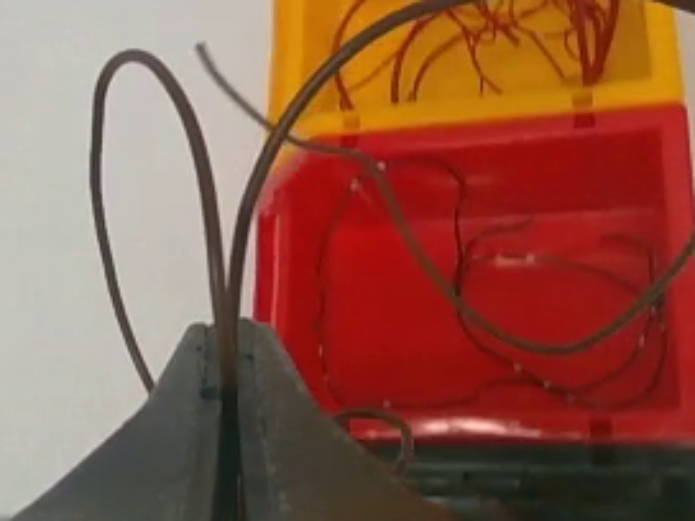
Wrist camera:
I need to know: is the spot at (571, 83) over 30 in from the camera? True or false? false
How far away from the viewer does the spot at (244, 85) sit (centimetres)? 51 cm
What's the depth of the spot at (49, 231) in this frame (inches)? 20 in
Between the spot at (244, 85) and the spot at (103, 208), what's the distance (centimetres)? 10 cm
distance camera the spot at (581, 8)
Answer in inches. 18 in
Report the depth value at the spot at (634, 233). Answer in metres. 0.42 m
